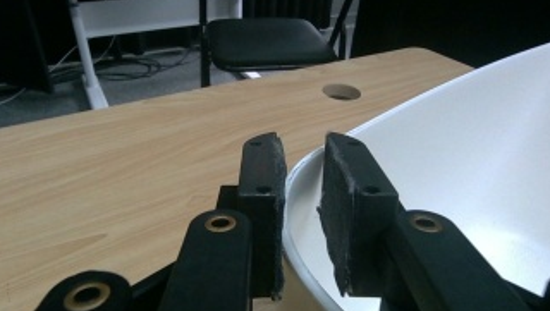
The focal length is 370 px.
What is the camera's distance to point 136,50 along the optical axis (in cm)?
202.1

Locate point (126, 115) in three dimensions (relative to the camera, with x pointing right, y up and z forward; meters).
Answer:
(-0.163, 0.043, 0.404)

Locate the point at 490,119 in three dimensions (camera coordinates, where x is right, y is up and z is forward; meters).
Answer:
(0.134, 0.022, 0.233)

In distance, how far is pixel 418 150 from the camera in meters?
0.201

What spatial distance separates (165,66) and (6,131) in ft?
5.593

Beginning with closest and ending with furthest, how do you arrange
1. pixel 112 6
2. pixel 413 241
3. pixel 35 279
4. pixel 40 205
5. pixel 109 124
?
pixel 413 241
pixel 35 279
pixel 40 205
pixel 109 124
pixel 112 6

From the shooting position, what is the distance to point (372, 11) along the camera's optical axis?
55.75 inches

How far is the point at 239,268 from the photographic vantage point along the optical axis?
61 mm

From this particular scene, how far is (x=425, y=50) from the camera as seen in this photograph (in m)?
0.640

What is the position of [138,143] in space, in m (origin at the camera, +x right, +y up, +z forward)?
(-0.134, 0.012, 0.363)

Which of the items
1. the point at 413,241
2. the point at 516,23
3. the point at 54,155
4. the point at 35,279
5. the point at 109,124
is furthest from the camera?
the point at 516,23

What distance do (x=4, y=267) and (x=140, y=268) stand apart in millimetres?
88

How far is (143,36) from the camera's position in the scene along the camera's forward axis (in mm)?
2026

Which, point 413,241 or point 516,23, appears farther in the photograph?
point 516,23

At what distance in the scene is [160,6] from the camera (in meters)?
1.689

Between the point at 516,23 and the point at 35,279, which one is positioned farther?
the point at 516,23

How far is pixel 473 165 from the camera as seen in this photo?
0.781ft

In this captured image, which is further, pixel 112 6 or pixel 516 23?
pixel 112 6

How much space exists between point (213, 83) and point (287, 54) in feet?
2.390

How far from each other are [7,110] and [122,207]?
1.621 meters

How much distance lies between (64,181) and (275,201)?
292mm

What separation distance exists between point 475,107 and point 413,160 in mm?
57

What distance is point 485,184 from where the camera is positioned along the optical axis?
0.251 meters
